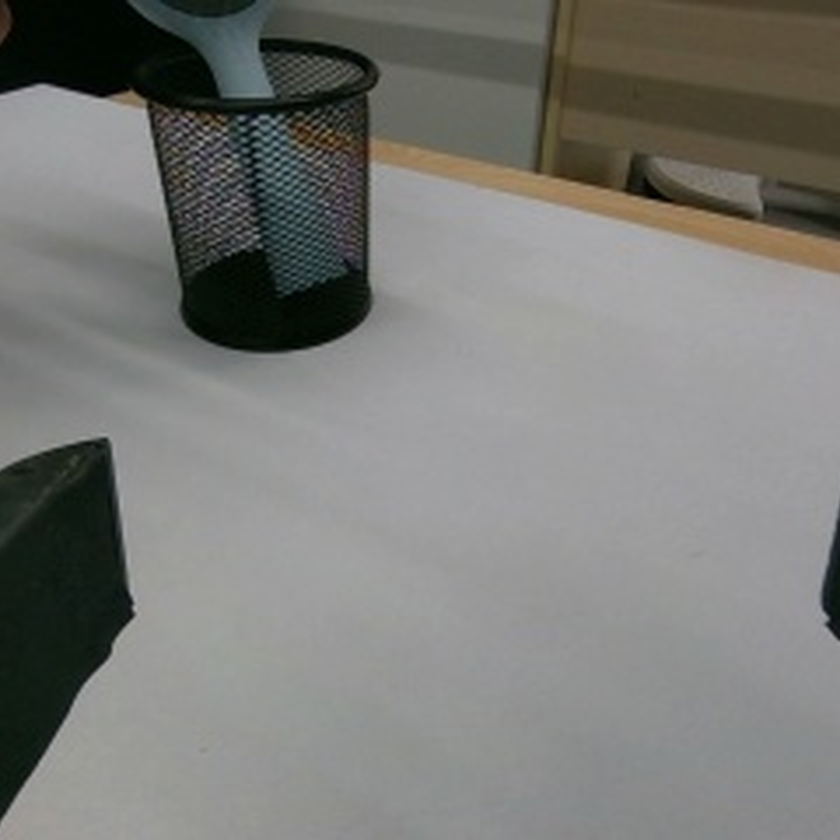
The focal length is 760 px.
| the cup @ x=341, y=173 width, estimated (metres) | 0.076 |
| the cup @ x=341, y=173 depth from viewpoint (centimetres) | 27.9 |
